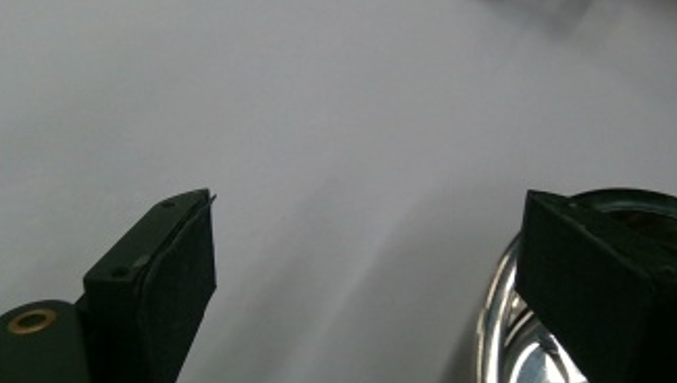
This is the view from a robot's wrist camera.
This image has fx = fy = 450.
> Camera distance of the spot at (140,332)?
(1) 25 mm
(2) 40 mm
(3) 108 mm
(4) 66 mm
(4)
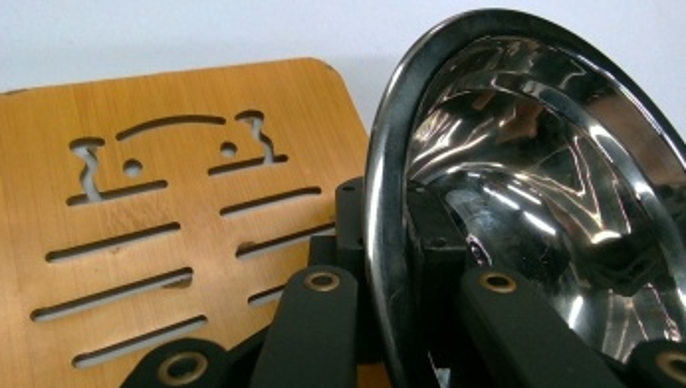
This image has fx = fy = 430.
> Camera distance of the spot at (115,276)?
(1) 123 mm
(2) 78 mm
(1)
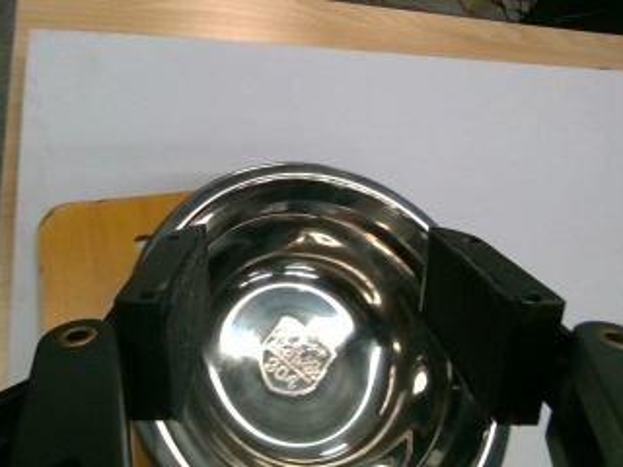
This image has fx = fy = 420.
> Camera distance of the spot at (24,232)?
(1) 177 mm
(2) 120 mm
(1)
